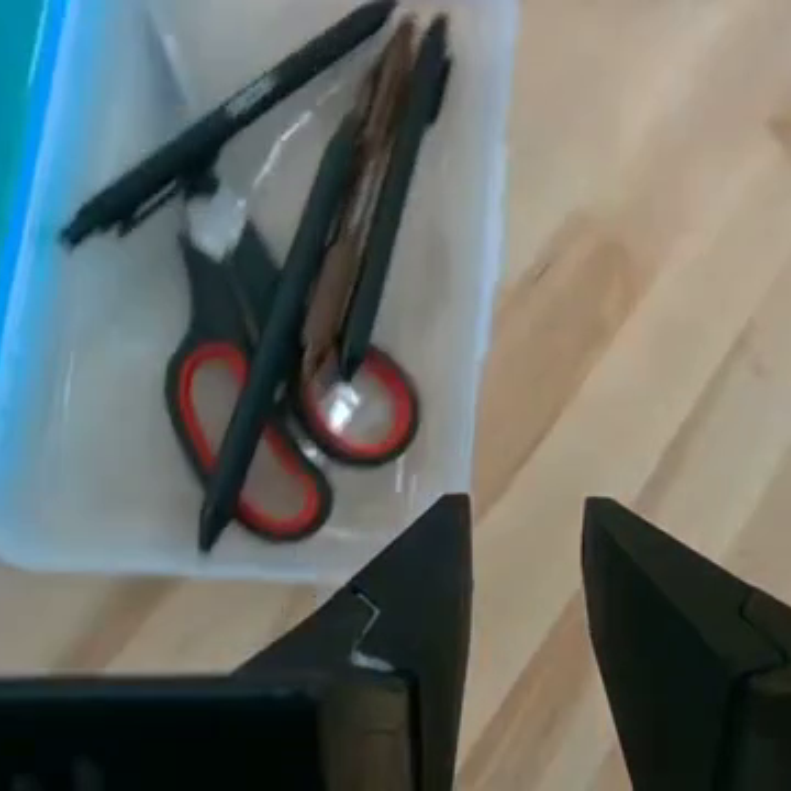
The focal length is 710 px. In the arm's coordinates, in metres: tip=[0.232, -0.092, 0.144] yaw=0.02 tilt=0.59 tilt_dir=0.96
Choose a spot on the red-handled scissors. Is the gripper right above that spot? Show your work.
Red-handled scissors: pixel (357, 425)
Where the gripper would land: (337, 508)
Offset right in the picture ≈ 0.006 m
Offset up in the picture ≈ 0.029 m
Picture right, in the arm's axes = (cos(yaw), sin(yaw)) = (cos(0.02), sin(0.02)) = (1.000, 0.020)
Picture up, in the arm's axes = (-sin(yaw), cos(yaw)) = (-0.020, 1.000)
Move = offset right × picture right + offset up × picture up = 0.006 × (1.000, 0.020) + 0.029 × (-0.020, 1.000) = (0.005, 0.029) m
New position = tip + move = (0.232, -0.092) + (0.005, 0.029) = (0.237, -0.063) m
Distance to move = √(0.005² + 0.029²) = 0.029 m
Lined up (within 0.02 m)? 0.029 ≥ 0.02, so no
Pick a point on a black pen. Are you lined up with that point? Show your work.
Black pen: pixel (176, 165)
Where the gripper would land: (337, 508)
Offset right in the picture ≈ -0.056 m
Offset up in the picture ≈ 0.110 m
Picture right, in the arm's axes = (cos(yaw), sin(yaw)) = (cos(0.02), sin(0.02)) = (1.000, 0.020)
Picture up, in the arm's axes = (-sin(yaw), cos(yaw)) = (-0.020, 1.000)
Move = offset right × picture right + offset up × picture up = -0.056 × (1.000, 0.020) + 0.110 × (-0.020, 1.000) = (-0.058, 0.109) m
New position = tip + move = (0.232, -0.092) + (-0.058, 0.109) = (0.174, 0.017) m
Distance to move = √((-0.058)² + 0.109²) = 0.123 m
Lined up (within 0.02 m)? 0.123 ≥ 0.02, so no
